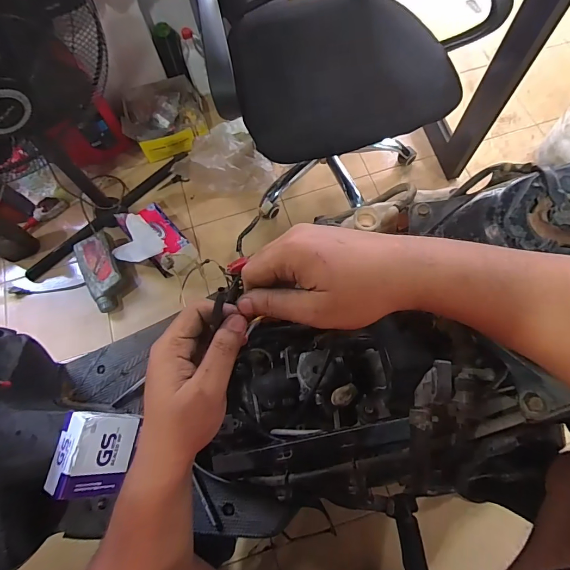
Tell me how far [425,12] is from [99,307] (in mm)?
1653

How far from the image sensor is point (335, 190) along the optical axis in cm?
115.3

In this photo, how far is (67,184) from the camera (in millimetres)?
1056

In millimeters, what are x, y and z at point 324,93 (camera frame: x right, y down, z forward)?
(90, -435, 835)

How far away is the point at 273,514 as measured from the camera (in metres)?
0.607

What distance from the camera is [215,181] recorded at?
3.925 feet

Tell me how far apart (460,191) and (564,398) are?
0.717ft

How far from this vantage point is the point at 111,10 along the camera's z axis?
100.8 centimetres

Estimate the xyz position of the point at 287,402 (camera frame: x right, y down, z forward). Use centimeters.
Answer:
(0.5, 17.9, 55.7)

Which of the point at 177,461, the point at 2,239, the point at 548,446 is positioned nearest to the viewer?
the point at 177,461

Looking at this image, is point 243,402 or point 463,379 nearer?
point 463,379

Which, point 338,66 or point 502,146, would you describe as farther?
point 502,146

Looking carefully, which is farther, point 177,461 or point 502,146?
point 502,146

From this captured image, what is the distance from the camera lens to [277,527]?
604mm

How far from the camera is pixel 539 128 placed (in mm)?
1228

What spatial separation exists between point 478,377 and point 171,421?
25.6cm

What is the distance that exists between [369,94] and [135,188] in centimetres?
79.3

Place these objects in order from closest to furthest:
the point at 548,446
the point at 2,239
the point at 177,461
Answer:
the point at 177,461 < the point at 548,446 < the point at 2,239

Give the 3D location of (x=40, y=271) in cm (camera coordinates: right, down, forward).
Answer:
(-78.2, -4.3, 117.4)

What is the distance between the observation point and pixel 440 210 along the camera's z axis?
380 mm

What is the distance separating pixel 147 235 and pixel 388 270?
3.070 ft

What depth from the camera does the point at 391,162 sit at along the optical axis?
1188mm

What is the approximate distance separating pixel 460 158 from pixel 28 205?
1.325 m
